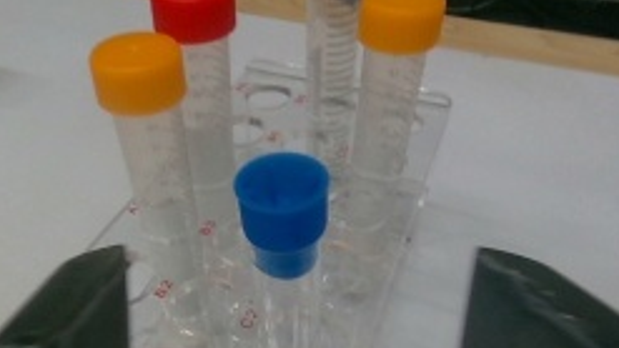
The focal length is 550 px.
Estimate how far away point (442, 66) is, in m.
0.35
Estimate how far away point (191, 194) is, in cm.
14.7
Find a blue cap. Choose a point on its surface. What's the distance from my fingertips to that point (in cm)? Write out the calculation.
Where the fingertips would meet: pixel (284, 296), depth ≈ 11.2 cm
Blue cap: pixel (281, 181), depth ≈ 9.5 cm
Ahead = object depth - fingertip depth = 9.5 - 11.2 = -1.7 cm
Right of the fingertips ≈ -0.2 cm
Down from the fingertips ≈ -2.1 cm
Distance = √(ahead² + right² + down²) = √((-1.7)² + (-0.2)² + (-2.1)²) = 2.7 cm
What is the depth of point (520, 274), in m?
0.09
